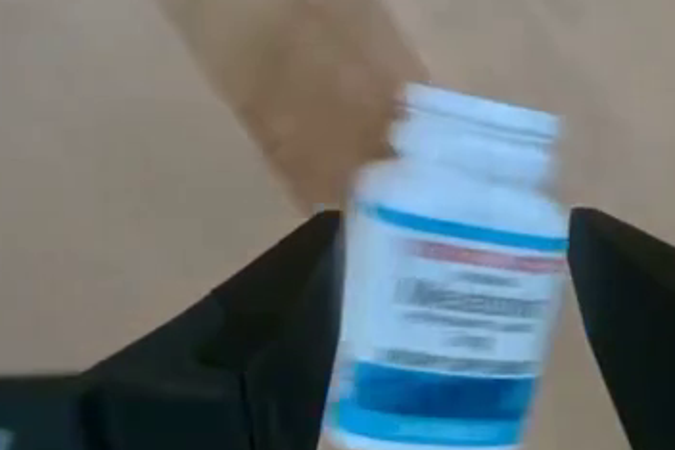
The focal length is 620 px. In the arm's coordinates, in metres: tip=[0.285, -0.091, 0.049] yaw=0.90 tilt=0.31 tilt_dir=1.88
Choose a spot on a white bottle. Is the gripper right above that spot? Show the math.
White bottle: at (453, 221)
Spot straight below the gripper: (427, 208)
Gap right in the image ≈ 0.005 m
Gap up in the image ≈ -0.002 m
Image right, in the arm's axes = (cos(yaw), sin(yaw)) = (cos(0.90), sin(0.90)) = (0.622, 0.783)
Image up, in the arm's axes = (-sin(yaw), cos(yaw)) = (-0.783, 0.622)
Move = gap right × image right + gap up × image up = 0.005 × (0.622, 0.783) + (-0.002) × (-0.783, 0.622) = (0.005, 0.003) m
New position = tip + move = (0.285, -0.091) + (0.005, 0.003) = (0.290, -0.088) m
Length of the move = √(0.005² + 0.003²) = 0.006 m
Lined up (within 0.02 m)? 0.006 < 0.02, so yes
